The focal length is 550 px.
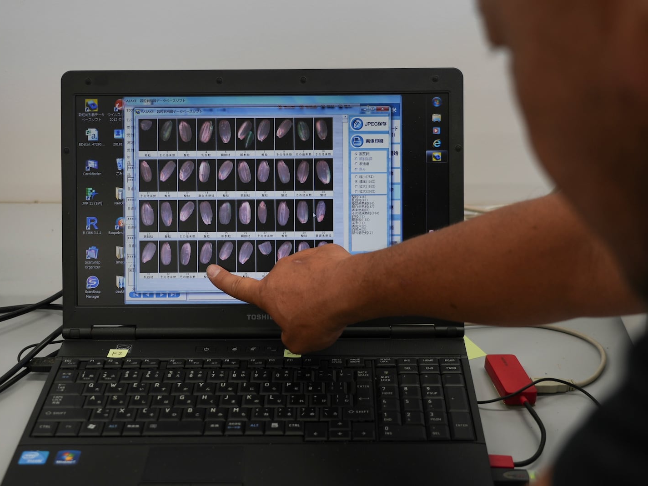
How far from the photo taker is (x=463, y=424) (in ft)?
1.88

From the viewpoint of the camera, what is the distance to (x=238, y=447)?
0.56m

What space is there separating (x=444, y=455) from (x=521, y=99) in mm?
383

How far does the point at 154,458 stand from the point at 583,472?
1.42ft

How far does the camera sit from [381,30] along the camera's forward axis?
109cm

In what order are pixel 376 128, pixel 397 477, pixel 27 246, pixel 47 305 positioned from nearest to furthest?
pixel 397 477
pixel 376 128
pixel 47 305
pixel 27 246

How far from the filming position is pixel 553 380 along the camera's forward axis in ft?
2.21

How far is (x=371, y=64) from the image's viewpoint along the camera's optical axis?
3.67 ft

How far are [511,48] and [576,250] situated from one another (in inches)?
12.0

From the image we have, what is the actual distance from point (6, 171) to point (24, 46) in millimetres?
274

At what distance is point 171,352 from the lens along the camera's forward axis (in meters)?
0.69

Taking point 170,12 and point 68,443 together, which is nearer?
point 68,443

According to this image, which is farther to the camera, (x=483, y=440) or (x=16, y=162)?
(x=16, y=162)

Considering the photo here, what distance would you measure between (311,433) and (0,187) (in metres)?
1.02

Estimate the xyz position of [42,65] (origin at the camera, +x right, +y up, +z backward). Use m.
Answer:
(-0.57, 0.36, -1.14)

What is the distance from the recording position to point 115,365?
0.67 meters

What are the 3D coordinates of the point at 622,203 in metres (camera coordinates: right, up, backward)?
(0.15, 0.02, -0.27)

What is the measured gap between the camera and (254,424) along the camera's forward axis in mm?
578

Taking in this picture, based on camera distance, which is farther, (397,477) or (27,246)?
(27,246)

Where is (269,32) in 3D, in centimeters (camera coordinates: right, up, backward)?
(-11, 42, -110)

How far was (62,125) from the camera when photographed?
724 millimetres

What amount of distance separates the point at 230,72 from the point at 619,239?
563 mm

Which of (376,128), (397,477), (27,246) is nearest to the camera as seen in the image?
(397,477)
